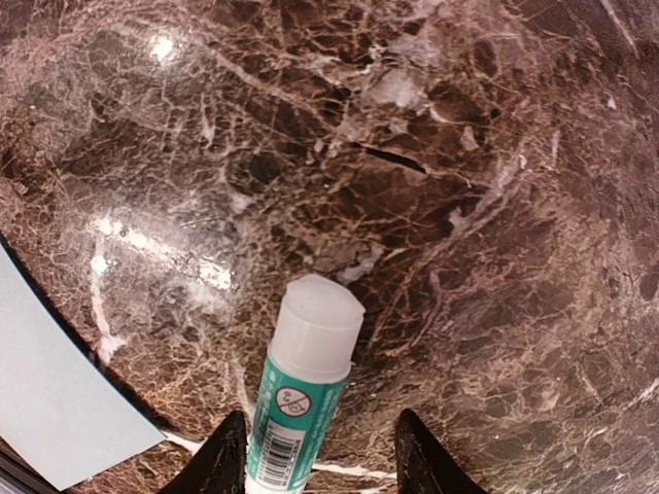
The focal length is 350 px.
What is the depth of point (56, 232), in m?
0.094
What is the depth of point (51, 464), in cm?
12.3
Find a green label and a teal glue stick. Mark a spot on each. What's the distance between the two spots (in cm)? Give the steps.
Green label: at (296, 409), depth ~ 8.6 cm
Teal glue stick: at (321, 316), depth ~ 8.2 cm
Gap across the image ~ 2.7 cm
Depth gap = 8.6 - 8.2 = 0.4 cm
Total distance = sqrt(gap across the image**2 + depth gap**2) = sqrt(2.7**2 + 0.4**2) = 2.7 cm
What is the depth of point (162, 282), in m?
0.100
